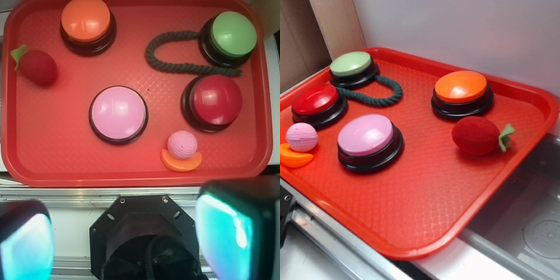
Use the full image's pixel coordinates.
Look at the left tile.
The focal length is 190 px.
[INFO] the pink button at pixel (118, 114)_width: 0.077 m
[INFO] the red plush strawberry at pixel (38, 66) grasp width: 0.043 m
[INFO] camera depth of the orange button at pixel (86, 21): 0.261 m
